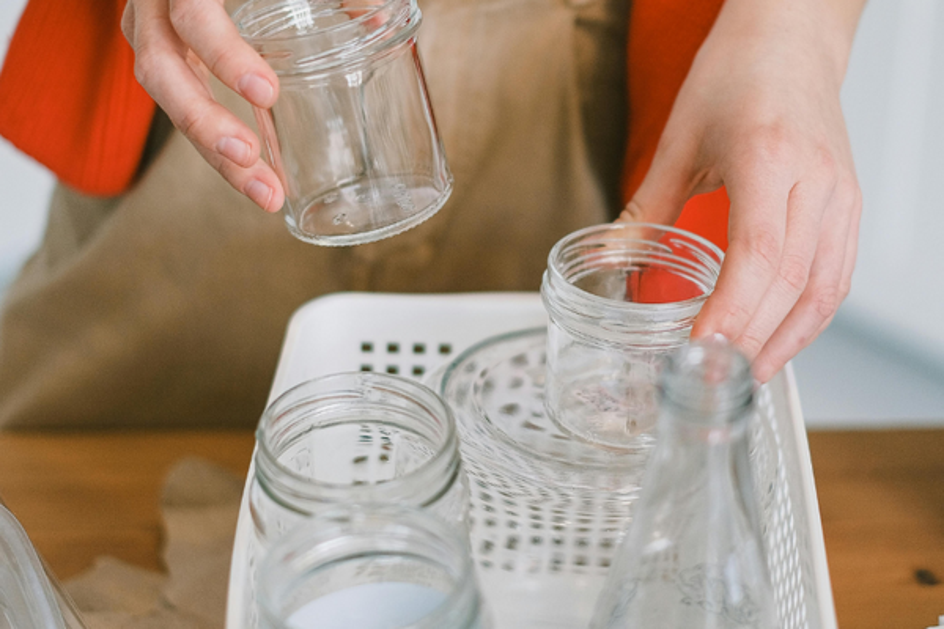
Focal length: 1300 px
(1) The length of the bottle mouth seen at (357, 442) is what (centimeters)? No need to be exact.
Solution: 7 centimetres.
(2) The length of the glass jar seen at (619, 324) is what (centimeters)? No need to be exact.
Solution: 9 centimetres.
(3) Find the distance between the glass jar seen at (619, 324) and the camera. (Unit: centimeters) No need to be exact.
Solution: 48 centimetres.
